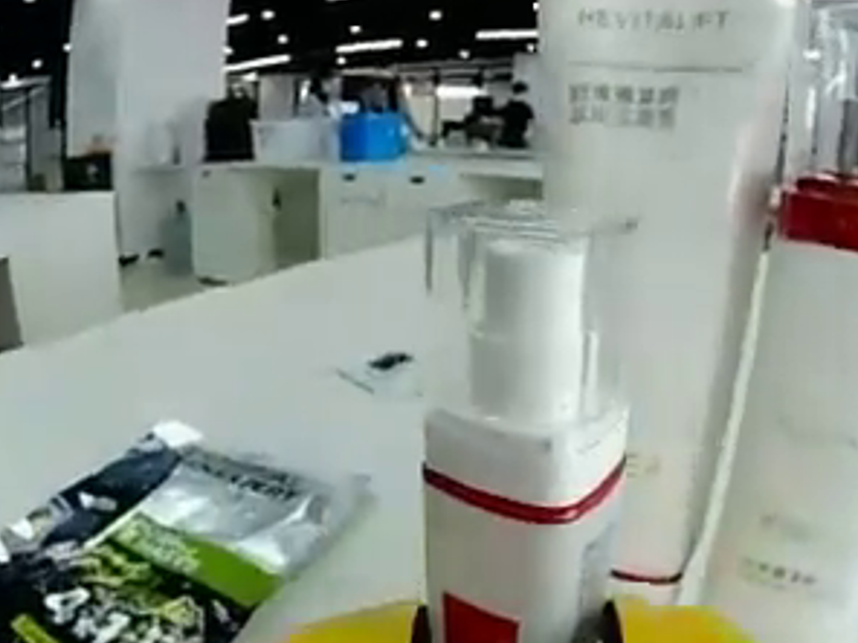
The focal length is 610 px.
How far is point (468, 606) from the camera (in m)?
0.10
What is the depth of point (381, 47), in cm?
524.8
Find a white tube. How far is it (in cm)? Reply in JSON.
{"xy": [668, 4], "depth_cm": 10.6}
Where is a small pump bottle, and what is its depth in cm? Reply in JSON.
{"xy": [526, 409], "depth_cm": 8.5}
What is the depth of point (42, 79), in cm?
384.9
